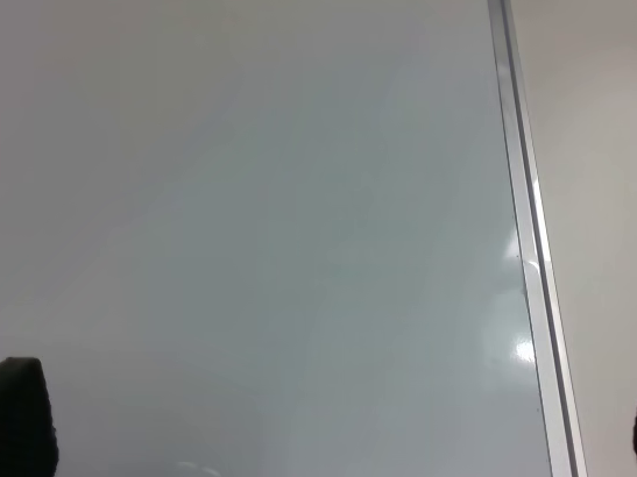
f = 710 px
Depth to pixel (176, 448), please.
367 millimetres
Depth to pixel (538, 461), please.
379 millimetres
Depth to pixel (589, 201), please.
481 millimetres
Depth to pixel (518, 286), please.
439 millimetres
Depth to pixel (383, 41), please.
551 millimetres
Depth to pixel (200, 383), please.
388 millimetres
